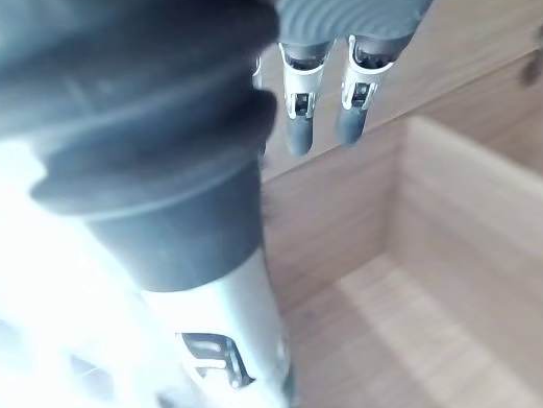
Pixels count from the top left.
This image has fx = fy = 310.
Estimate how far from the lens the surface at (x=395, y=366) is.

386 millimetres

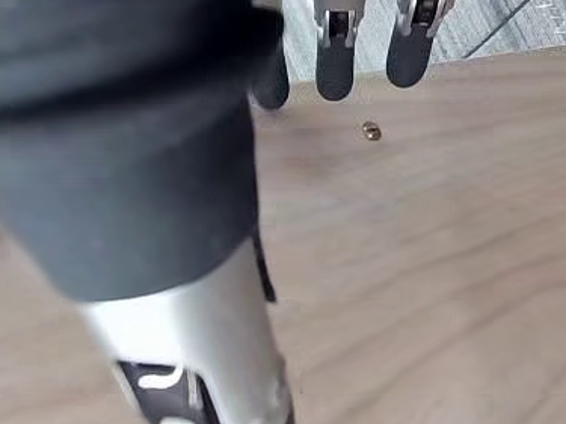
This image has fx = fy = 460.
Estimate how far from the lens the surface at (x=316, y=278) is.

139 millimetres

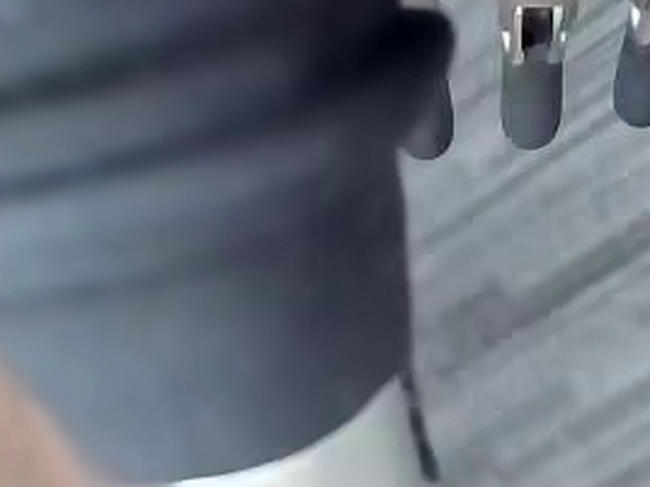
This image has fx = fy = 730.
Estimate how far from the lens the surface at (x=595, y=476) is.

579 millimetres

